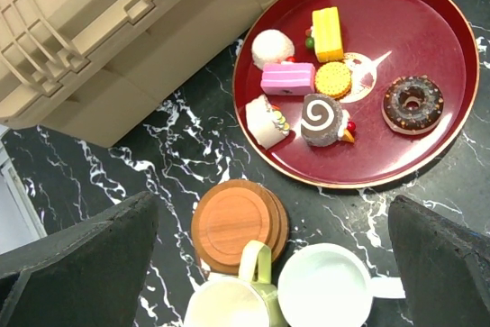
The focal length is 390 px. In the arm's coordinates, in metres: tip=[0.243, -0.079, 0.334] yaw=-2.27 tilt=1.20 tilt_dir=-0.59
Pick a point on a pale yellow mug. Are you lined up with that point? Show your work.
Pale yellow mug: at (235, 325)
Where the gripper would land if lowered vertically: (336, 246)
Gap right in the picture ~ -0.093 m
Gap up in the picture ~ -0.070 m
Picture right, in the arm's axes = (cos(yaw), sin(yaw)) = (cos(-2.27), sin(-2.27)) = (-0.644, -0.765)
Picture up, in the arm's axes = (-sin(yaw), cos(yaw)) = (0.765, -0.644)
Move = gap right * picture right + gap up * picture up = -0.093 * (-0.644, -0.765) + (-0.070) * (0.765, -0.644) = (0.006, 0.116) m
New position = tip + move = (0.243, -0.079) + (0.006, 0.116) = (0.249, 0.037) m
Distance to move = sqrt(0.006**2 + 0.116**2) = 0.116 m
Lined up (within 0.02 m)? 0.116 >= 0.02, so no
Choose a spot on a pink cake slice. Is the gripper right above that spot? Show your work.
Pink cake slice: at (288, 77)
Where the gripper would land if lowered vertically: (336, 246)
Gap right in the picture ~ -0.058 m
Gap up in the picture ~ 0.214 m
Picture right, in the arm's axes = (cos(yaw), sin(yaw)) = (cos(-2.27), sin(-2.27)) = (-0.644, -0.765)
Picture up, in the arm's axes = (-sin(yaw), cos(yaw)) = (0.765, -0.644)
Move = gap right * picture right + gap up * picture up = -0.058 * (-0.644, -0.765) + 0.214 * (0.765, -0.644) = (0.201, -0.093) m
New position = tip + move = (0.243, -0.079) + (0.201, -0.093) = (0.444, -0.172) m
Distance to move = sqrt(0.201**2 + (-0.093)**2) = 0.221 m
Lined up (within 0.02 m)? 0.221 >= 0.02, so no
